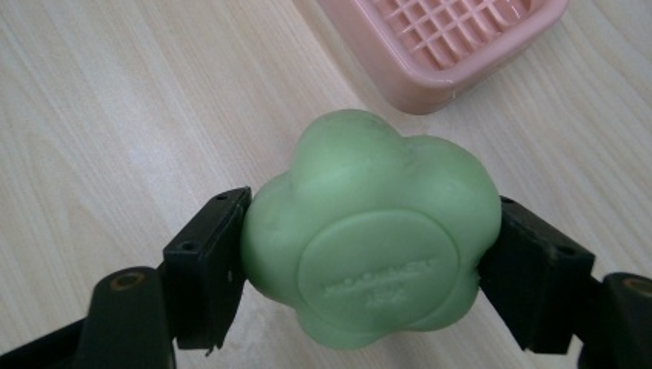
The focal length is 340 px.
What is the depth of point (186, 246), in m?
0.068
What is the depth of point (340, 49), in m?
0.171
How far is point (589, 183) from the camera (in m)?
0.165
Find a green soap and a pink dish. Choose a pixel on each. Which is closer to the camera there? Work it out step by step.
Green soap: pixel (372, 228), depth: about 6.9 cm
Pink dish: pixel (428, 45), depth: about 15.9 cm
Compare the depths: 6.9 < 15.9
Closer: green soap
